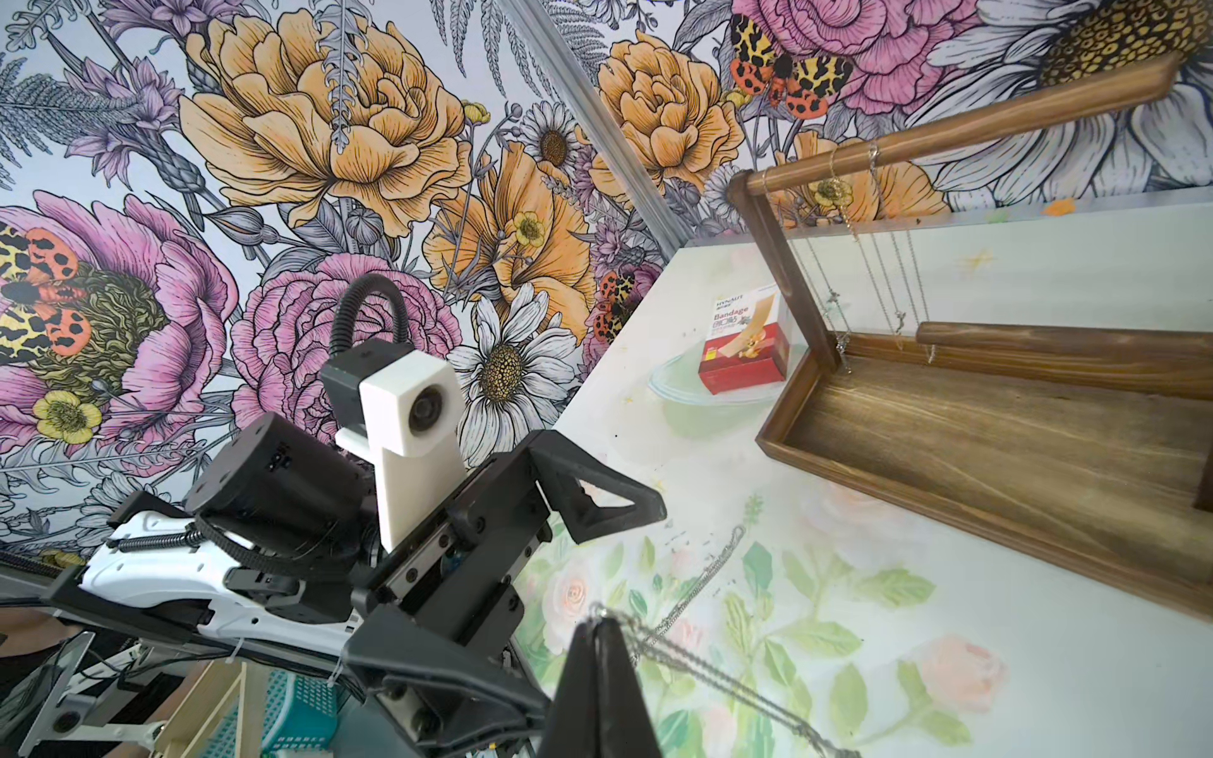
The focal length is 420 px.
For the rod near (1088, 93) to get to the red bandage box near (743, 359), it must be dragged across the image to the left.
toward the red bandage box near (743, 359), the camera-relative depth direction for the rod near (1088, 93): farther
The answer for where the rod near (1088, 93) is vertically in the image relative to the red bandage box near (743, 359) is up.
